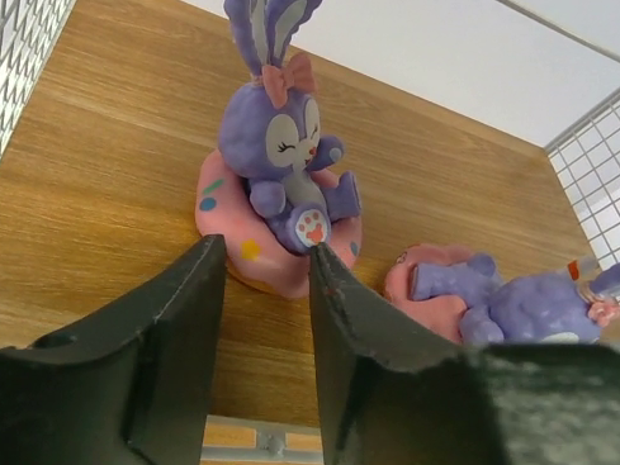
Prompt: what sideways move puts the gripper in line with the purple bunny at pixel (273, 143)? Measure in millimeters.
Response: 2 mm to the right

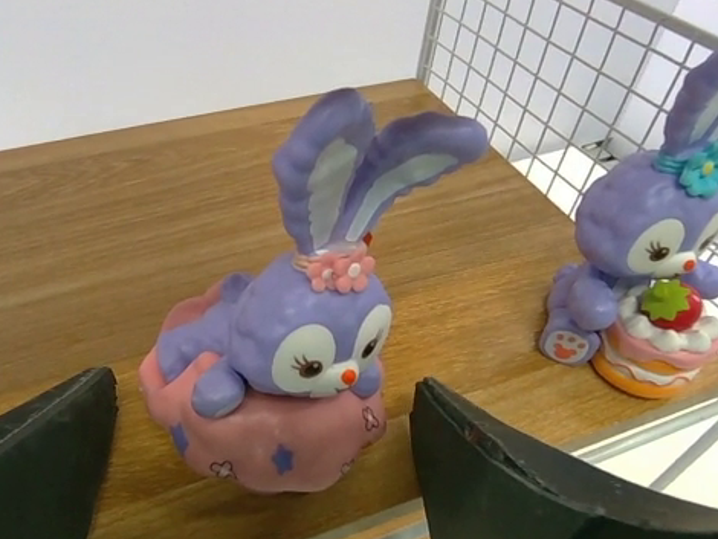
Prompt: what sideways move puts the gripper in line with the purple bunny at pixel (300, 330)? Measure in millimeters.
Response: 9 mm to the right

